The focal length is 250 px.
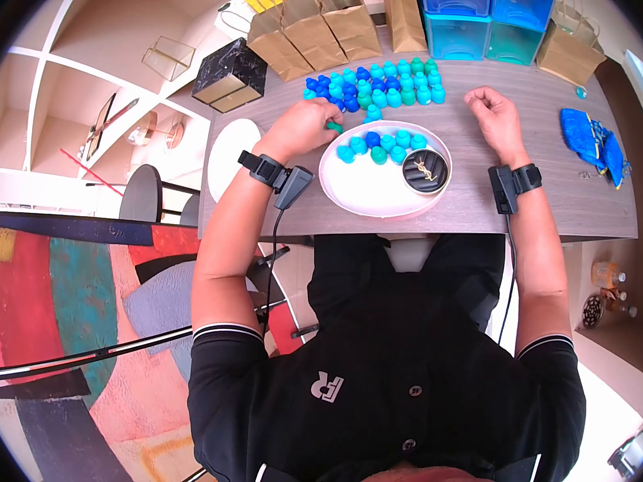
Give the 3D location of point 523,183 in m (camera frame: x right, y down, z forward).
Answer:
(0.286, -0.085, 0.259)

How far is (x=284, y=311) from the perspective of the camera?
3.667 feet

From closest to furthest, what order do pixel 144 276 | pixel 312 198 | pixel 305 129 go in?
pixel 305 129 → pixel 312 198 → pixel 144 276

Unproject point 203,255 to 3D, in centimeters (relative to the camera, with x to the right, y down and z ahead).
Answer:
(-17.1, 1.9, 32.8)

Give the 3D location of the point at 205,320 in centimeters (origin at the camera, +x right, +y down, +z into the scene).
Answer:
(-14.3, 9.7, 26.9)

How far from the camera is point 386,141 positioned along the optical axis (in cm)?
36.0

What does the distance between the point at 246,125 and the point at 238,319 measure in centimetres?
40.4

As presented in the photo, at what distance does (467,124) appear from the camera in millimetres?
342

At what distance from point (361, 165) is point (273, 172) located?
16.4 cm

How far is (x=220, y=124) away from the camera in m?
0.56

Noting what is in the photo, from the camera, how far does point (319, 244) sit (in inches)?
24.52

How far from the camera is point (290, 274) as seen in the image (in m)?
1.20

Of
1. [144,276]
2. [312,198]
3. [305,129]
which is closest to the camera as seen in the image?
[305,129]

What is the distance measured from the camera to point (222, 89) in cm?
45.4

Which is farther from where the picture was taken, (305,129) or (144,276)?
(144,276)

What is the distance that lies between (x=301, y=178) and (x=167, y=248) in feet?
2.09

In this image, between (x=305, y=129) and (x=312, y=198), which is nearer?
(x=305, y=129)

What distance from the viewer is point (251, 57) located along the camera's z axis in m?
0.45

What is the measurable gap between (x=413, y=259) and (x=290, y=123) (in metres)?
0.43

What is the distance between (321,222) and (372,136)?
0.570 feet

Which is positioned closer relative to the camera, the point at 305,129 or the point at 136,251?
the point at 305,129

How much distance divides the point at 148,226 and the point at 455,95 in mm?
934

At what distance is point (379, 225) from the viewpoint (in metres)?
0.40
